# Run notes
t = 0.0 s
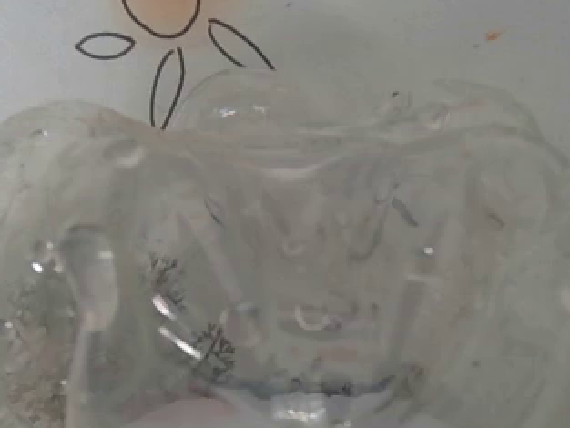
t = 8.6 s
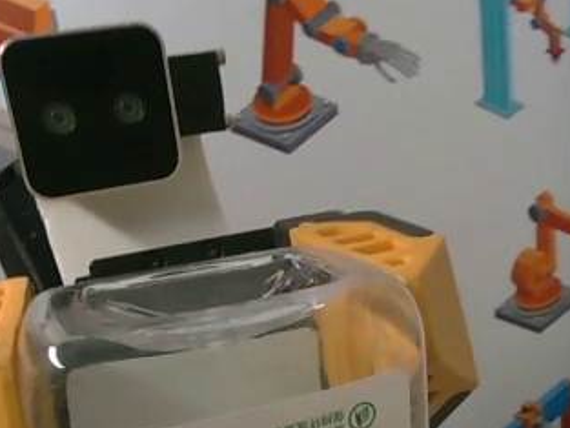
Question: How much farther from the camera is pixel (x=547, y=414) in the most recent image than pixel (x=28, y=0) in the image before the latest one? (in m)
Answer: 0.89

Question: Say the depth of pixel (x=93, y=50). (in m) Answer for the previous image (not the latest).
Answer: 0.09

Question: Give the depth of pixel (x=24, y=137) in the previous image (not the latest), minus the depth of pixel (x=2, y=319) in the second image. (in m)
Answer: -0.05

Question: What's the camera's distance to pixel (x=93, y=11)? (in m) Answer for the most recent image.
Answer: 0.75

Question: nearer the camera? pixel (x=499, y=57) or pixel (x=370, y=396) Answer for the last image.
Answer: pixel (x=370, y=396)

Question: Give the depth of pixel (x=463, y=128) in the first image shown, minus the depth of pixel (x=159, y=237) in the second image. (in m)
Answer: -0.12

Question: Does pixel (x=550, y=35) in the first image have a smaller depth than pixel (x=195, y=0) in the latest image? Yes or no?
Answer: yes

